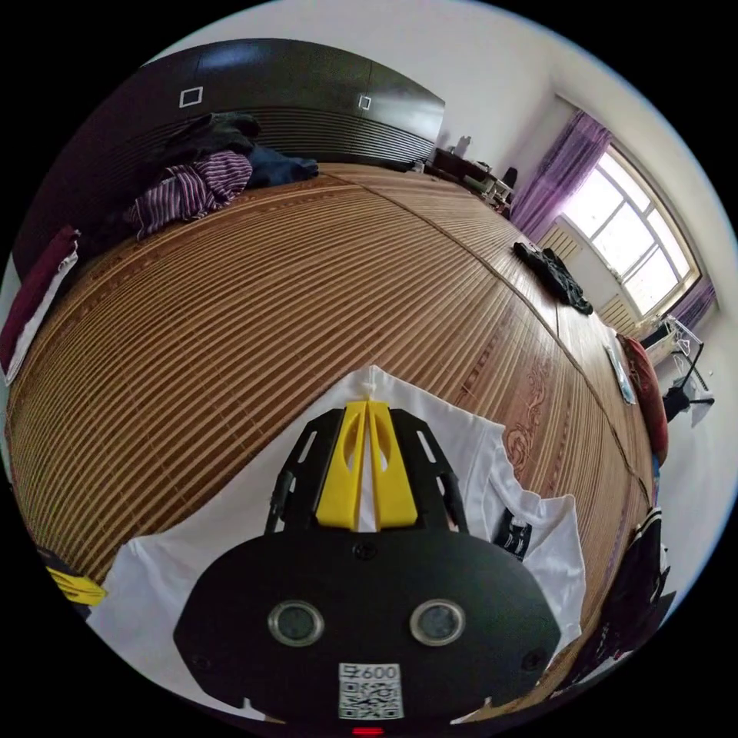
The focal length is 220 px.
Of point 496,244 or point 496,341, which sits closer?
point 496,341

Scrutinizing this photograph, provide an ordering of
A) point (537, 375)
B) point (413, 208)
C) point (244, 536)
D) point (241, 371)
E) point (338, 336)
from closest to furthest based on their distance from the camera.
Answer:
point (244, 536)
point (241, 371)
point (338, 336)
point (537, 375)
point (413, 208)

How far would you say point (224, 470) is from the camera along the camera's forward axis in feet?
0.526

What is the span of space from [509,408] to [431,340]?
151 mm

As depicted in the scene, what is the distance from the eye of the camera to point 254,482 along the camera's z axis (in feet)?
0.516

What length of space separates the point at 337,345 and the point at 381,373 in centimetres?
6.0

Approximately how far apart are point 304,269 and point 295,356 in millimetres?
145

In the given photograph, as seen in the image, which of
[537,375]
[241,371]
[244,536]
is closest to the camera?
[244,536]

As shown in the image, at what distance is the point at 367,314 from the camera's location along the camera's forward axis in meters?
0.274

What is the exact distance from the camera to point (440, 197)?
0.703 m

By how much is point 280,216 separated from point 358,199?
0.226 meters

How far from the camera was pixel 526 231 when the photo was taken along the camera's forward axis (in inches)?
97.95

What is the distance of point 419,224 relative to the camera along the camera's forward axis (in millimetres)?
442

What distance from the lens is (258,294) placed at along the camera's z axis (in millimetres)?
246

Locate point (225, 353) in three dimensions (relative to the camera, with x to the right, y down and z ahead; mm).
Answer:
(-151, -28, 205)

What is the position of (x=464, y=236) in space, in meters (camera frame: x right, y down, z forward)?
(0.282, -0.407, 0.504)

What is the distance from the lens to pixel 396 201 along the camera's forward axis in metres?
0.491

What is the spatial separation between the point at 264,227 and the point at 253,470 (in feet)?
1.262

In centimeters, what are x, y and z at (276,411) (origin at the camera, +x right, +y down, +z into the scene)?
(-8.6, 3.1, 19.6)

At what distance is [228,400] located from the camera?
7.32 inches

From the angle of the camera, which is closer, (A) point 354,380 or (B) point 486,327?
(A) point 354,380

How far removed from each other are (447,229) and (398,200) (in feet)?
0.560

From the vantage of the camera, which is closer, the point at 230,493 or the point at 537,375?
the point at 230,493
